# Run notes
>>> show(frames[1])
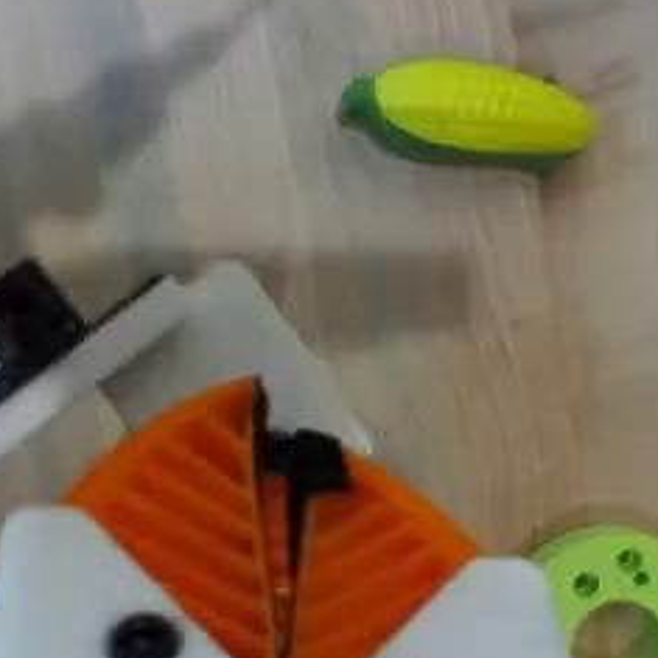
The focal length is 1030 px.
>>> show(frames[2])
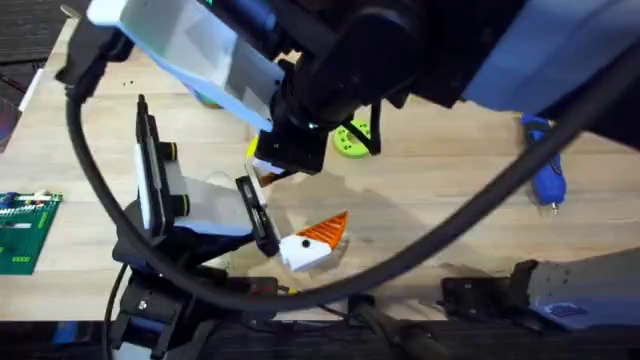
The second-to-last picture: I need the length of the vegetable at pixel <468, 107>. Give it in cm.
Approximately 9.3 centimeters

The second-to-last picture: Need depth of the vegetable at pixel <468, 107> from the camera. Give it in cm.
Approximately 35.7 centimeters

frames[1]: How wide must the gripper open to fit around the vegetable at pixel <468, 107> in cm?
Approximately 3.6 centimeters

